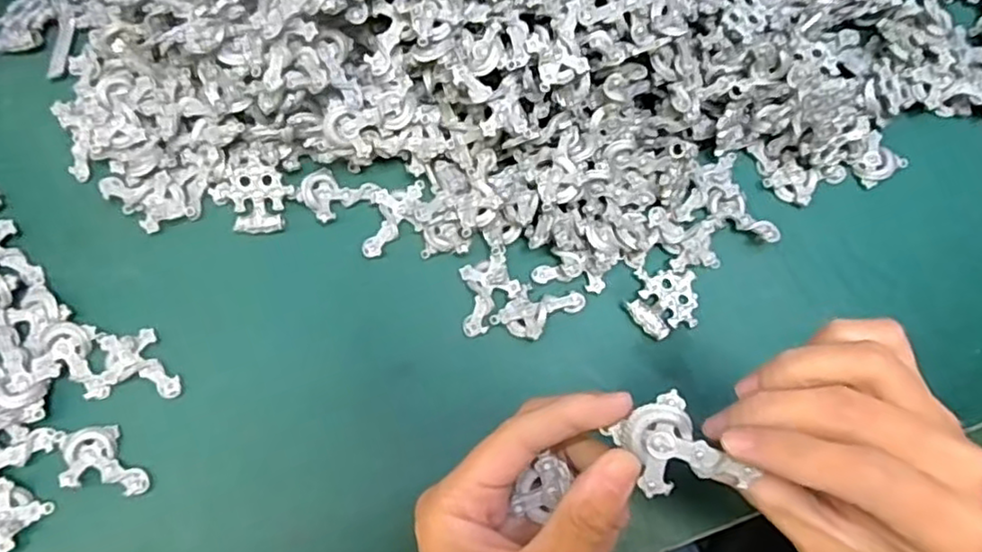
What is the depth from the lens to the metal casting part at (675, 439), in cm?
22.0
